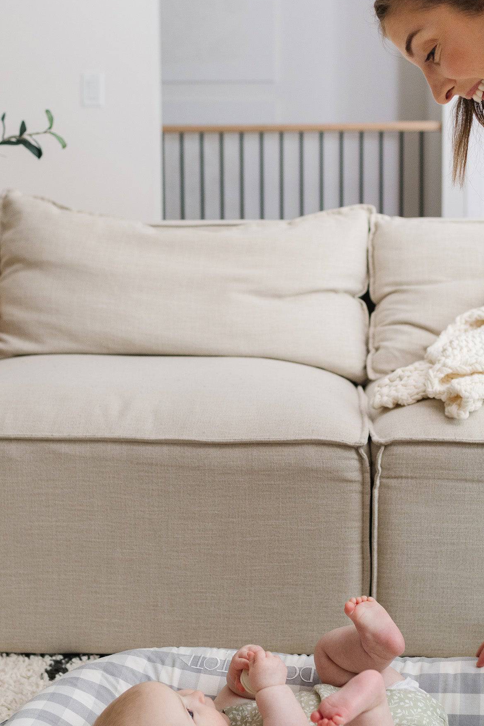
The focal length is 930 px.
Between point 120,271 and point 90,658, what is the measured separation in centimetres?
82

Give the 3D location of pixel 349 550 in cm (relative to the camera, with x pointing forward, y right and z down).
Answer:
(147, 17, 29)

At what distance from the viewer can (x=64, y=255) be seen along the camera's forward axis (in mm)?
2046

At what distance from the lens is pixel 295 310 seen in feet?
6.48

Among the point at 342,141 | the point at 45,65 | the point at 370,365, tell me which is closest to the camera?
the point at 370,365

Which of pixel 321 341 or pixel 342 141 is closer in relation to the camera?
pixel 321 341

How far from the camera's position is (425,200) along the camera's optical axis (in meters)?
5.26

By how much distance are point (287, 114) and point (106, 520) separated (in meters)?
4.29

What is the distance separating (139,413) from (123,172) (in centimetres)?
197

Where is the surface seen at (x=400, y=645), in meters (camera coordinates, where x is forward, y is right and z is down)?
(1.05, 0.18, 0.32)

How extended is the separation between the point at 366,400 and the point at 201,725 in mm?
799

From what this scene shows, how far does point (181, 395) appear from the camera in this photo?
1.58 metres

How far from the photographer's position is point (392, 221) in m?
2.12

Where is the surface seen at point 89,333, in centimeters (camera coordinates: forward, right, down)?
(198, -32, -6)

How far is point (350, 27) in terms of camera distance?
528 cm

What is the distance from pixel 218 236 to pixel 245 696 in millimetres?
1150

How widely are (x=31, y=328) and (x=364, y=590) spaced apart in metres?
0.94

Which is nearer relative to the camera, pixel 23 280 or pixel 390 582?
pixel 390 582

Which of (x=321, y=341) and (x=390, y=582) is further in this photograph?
(x=321, y=341)

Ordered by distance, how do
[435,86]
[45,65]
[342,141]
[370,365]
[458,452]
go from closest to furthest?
[435,86], [458,452], [370,365], [45,65], [342,141]

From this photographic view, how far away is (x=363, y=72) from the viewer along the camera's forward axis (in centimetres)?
533

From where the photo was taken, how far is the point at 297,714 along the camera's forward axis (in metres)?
1.04

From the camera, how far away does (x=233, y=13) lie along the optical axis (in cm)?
532
